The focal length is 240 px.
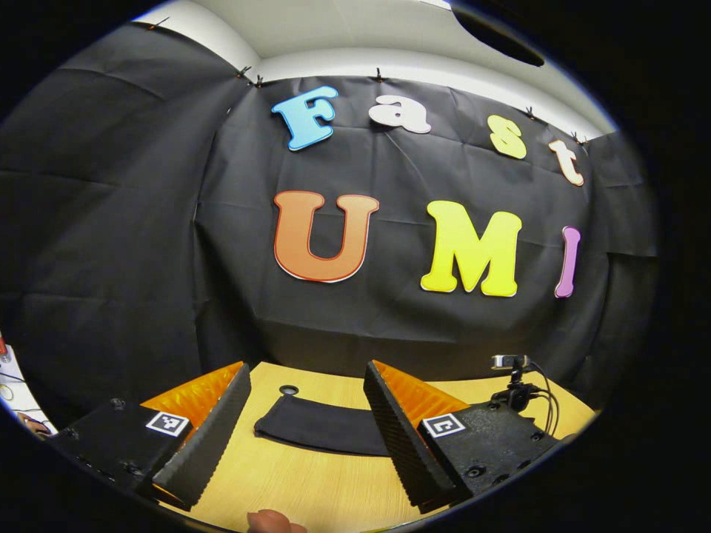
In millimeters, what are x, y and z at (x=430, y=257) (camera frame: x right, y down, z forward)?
(219, -28, 663)

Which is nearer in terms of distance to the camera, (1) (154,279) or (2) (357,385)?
(1) (154,279)

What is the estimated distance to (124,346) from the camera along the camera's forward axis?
38.6cm

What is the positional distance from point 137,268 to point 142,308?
133 mm

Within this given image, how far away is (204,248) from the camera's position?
0.621 metres

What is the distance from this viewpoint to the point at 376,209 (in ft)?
2.233

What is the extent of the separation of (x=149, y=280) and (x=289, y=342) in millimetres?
472

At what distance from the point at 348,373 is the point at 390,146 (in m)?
0.843

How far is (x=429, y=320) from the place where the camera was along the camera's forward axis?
2.139 ft

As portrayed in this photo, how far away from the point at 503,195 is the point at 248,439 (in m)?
1.032

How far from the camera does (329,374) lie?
2.249 ft

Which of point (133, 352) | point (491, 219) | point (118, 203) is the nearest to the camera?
point (118, 203)

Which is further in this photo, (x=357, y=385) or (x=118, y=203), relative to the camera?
(x=357, y=385)

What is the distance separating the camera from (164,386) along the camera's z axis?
0.504 m

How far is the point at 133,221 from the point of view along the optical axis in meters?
0.396

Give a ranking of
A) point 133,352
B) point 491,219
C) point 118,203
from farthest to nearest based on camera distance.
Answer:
point 491,219 > point 133,352 > point 118,203

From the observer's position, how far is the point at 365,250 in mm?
672

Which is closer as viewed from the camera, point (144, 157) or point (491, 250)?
point (144, 157)

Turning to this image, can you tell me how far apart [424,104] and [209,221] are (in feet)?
3.046

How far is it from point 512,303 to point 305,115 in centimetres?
100.2

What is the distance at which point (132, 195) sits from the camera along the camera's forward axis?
377 millimetres

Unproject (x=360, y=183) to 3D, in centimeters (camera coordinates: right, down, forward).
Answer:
(2.2, -28.9, 68.7)

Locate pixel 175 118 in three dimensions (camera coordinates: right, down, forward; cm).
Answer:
(-51.2, -52.7, 42.2)
